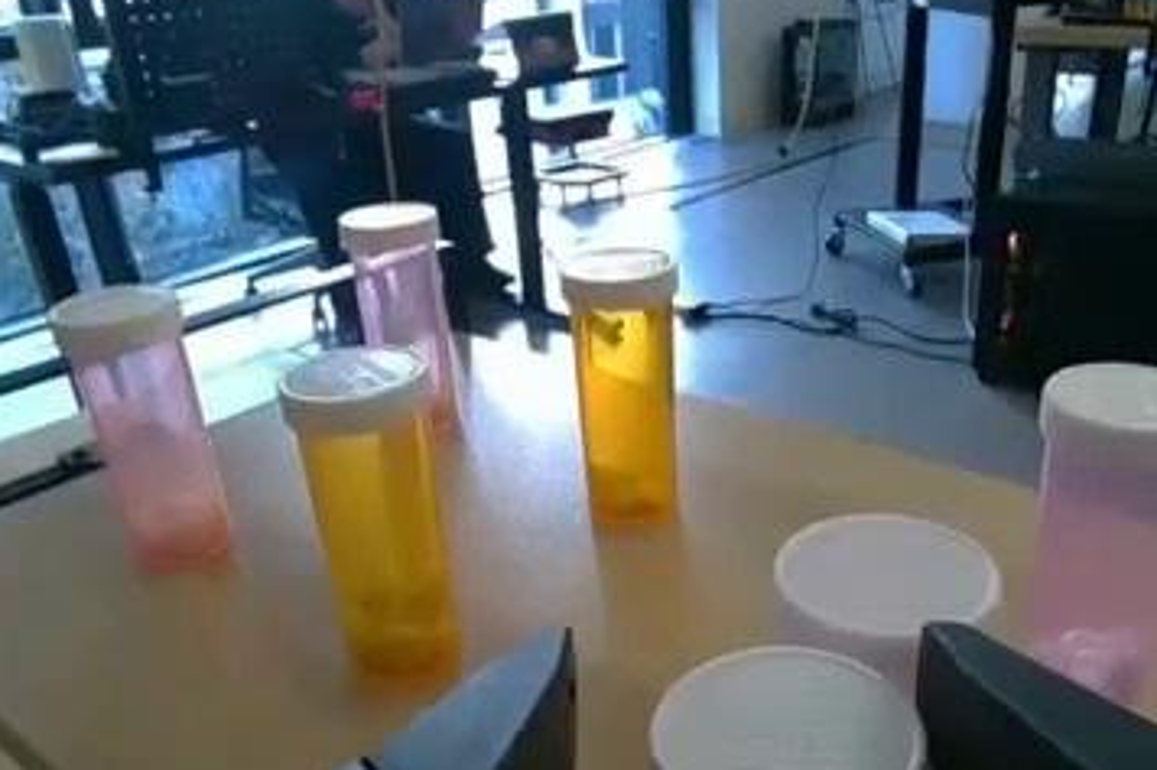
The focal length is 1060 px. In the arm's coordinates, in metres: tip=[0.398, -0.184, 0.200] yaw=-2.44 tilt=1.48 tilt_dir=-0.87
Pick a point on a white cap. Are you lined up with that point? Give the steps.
White cap: at (784, 729)
Going straight down, the gripper lands at: (766, 664)
Gap right in the picture ≈ 0.002 m
Gap up in the picture ≈ -0.011 m
Picture right, in the arm's axes = (cos(yaw), sin(yaw)) = (cos(-2.44), sin(-2.44)) = (-0.764, -0.645)
Picture up, in the arm's axes = (-sin(yaw), cos(yaw)) = (0.645, -0.764)
Move = gap right · picture right + gap up · picture up = 0.002 · (-0.764, -0.645) + (-0.011) · (0.645, -0.764) = (-0.009, 0.007) m
New position = tip + move = (0.398, -0.184) + (-0.009, 0.007) = (0.389, -0.177) m
Distance to move = √((-0.009)² + 0.007²) = 0.011 m
Lined up (within 0.02 m)? 0.011 < 0.02, so yes
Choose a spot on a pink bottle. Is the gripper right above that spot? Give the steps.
Pink bottle: at (112, 323)
Going straight down, the gripper lands at: (766, 664)
Gap right in the picture ≈ -0.127 m
Gap up in the picture ≈ 0.121 m
Picture right, in the arm's axes = (cos(yaw), sin(yaw)) = (cos(-2.44), sin(-2.44)) = (-0.764, -0.645)
Picture up, in the arm's axes = (-sin(yaw), cos(yaw)) = (0.645, -0.764)
Move = gap right · picture right + gap up · picture up = -0.127 · (-0.764, -0.645) + 0.121 · (0.645, -0.764) = (0.175, -0.011) m
New position = tip + move = (0.398, -0.184) + (0.175, -0.011) = (0.573, -0.195) m
Distance to move = √(0.175² + (-0.011)²) = 0.175 m
Lined up (within 0.02 m)? 0.175 ≥ 0.02, so no
